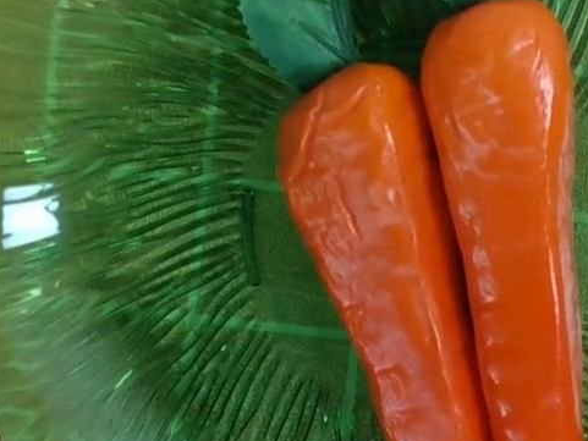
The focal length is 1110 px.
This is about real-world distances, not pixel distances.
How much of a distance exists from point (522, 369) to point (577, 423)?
0.83 inches

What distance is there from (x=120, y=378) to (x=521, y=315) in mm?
117

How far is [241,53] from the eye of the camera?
31.7 centimetres

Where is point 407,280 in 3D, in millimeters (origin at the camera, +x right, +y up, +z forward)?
(28, -15, 271)

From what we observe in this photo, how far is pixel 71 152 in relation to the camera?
1.030ft

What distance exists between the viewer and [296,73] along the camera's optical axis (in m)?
0.28

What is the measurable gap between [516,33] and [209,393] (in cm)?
13.3

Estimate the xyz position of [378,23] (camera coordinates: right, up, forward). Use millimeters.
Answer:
(22, 52, 294)

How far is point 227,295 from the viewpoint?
1.043 feet

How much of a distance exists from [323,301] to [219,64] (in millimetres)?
72

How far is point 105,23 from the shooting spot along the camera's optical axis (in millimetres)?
307

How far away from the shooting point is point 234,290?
31.8 centimetres

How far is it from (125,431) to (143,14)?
11.4cm

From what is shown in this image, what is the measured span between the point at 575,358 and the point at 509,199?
45 millimetres

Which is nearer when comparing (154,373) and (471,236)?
(471,236)

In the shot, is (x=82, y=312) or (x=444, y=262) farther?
(x=82, y=312)

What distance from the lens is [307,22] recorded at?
0.910 ft

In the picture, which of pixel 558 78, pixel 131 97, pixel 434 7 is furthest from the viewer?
pixel 131 97

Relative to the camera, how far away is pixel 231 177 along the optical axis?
12.55 inches

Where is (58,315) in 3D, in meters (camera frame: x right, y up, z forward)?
(-0.064, -0.026, 0.315)

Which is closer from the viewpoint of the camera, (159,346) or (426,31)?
(426,31)

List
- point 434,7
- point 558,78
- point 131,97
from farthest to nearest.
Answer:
point 131,97 > point 434,7 > point 558,78

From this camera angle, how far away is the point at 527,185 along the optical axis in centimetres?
26.2
